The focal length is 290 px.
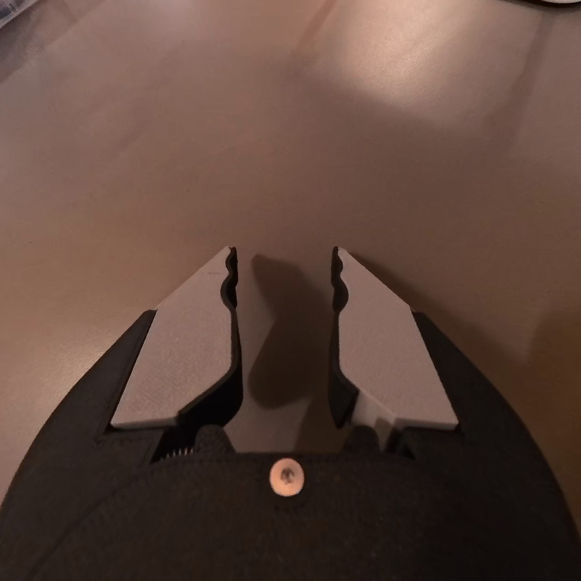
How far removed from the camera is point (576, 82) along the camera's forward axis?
0.179 m

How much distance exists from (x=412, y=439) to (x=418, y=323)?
1.47 inches

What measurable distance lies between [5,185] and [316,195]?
20.9 cm

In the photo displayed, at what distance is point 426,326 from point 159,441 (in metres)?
0.076

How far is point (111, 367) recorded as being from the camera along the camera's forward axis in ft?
0.241

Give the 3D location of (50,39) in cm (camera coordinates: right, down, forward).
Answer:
(-19.5, -20.4, 22.4)

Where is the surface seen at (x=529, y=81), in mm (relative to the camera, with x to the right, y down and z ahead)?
(152, -134, 182)

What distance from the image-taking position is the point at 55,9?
0.764 ft

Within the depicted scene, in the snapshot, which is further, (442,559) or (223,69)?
(223,69)

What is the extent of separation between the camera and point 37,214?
18.3 cm

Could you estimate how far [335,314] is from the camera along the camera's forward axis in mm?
116

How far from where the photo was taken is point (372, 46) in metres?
0.199

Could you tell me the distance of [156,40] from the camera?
0.215m

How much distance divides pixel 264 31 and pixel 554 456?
30.8cm

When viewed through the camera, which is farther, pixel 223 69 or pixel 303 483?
pixel 223 69

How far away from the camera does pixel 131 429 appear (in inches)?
2.43

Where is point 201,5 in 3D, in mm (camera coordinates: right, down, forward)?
(-72, -229, 222)

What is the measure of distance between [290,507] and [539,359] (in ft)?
0.495

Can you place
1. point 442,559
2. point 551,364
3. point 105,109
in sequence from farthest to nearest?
point 105,109
point 551,364
point 442,559

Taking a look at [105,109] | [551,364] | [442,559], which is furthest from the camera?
[105,109]

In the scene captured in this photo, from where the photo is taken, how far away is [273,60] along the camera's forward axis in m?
0.202

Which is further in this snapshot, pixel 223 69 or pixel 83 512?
pixel 223 69
